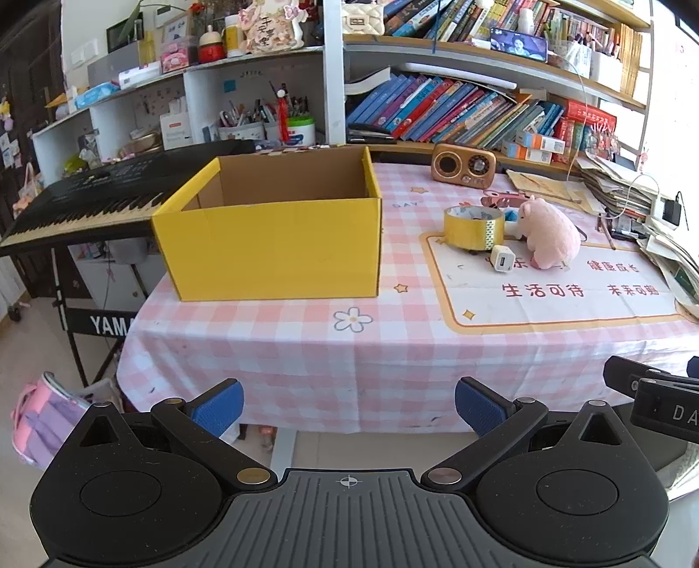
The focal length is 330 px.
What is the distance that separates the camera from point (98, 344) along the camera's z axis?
4.053 feet

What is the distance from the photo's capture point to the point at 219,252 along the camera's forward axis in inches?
12.49

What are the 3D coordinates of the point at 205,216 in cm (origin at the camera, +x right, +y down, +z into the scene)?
(-14.2, -8.4, 28.9)

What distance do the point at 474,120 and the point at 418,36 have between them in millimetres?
277

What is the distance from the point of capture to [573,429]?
0.068 m

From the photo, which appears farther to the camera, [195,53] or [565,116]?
[565,116]

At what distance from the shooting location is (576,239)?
0.369m

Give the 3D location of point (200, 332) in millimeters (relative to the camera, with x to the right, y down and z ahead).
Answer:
(-161, 32, 323)

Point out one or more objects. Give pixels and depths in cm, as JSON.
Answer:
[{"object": "pink checked tablecloth", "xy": [349, 359], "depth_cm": 32.6}, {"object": "brown retro radio", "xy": [463, 165], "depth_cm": 61.1}, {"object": "open yellow cardboard box", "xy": [271, 245], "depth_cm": 31.3}, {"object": "pink plush toy", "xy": [548, 236], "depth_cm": 37.8}, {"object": "black keyboard", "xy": [87, 202], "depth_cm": 63.6}, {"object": "white USB charger", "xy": [503, 259], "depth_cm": 38.7}]

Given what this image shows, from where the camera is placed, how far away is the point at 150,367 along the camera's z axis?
0.360 metres

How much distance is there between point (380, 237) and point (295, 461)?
851 mm

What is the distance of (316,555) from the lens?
4.0cm

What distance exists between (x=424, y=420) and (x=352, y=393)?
0.382 ft

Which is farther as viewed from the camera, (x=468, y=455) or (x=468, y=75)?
(x=468, y=75)

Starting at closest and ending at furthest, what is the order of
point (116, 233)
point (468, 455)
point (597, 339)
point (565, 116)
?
point (468, 455), point (597, 339), point (116, 233), point (565, 116)

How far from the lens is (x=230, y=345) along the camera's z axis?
1.067 ft

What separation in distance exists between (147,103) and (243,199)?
2.950ft

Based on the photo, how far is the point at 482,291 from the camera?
0.370 metres
